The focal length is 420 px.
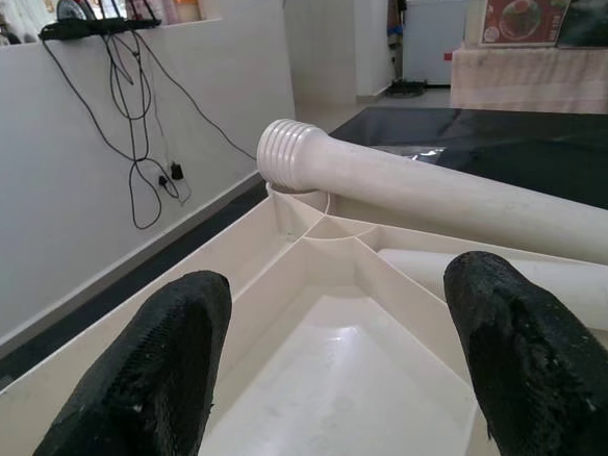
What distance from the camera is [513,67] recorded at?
1.06 m

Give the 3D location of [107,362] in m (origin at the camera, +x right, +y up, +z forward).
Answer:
(-0.030, -0.021, 0.064)

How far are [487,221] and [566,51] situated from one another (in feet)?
3.40

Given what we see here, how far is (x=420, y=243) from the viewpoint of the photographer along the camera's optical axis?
22.0cm

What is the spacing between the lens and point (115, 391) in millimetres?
59

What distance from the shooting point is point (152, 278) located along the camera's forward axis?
26.0 centimetres

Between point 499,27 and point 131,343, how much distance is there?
4.086 feet

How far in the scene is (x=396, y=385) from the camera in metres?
0.17

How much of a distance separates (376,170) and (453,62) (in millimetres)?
1036

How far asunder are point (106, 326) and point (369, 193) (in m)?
0.15

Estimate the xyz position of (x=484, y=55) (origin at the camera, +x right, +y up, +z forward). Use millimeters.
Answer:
(464, 441, 1081)

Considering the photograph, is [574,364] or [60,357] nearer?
[574,364]

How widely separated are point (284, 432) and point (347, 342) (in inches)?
2.05

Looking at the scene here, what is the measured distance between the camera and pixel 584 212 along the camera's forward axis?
19.7cm

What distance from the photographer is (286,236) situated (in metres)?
0.26

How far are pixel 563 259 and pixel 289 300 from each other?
131 mm

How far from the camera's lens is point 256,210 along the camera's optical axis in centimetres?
27.0

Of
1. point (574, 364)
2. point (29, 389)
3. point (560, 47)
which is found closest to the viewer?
point (574, 364)

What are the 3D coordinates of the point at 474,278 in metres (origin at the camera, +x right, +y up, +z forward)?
(0.036, -0.011, 0.088)

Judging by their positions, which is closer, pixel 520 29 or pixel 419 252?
pixel 419 252

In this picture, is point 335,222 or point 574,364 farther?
point 335,222

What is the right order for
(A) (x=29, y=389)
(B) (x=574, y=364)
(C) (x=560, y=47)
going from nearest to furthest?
(B) (x=574, y=364) < (A) (x=29, y=389) < (C) (x=560, y=47)

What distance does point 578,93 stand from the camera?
1.02m
